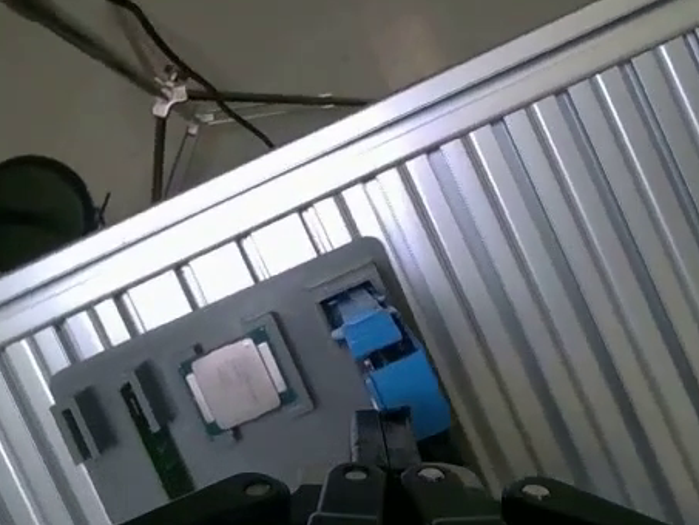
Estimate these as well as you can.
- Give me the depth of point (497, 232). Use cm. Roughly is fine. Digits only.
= 35
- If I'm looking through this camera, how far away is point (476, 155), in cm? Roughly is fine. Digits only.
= 35
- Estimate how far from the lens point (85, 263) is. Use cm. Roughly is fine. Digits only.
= 34
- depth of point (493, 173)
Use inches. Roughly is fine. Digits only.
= 14
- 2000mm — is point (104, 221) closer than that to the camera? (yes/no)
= yes
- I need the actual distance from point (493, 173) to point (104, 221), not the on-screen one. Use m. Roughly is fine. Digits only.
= 0.96
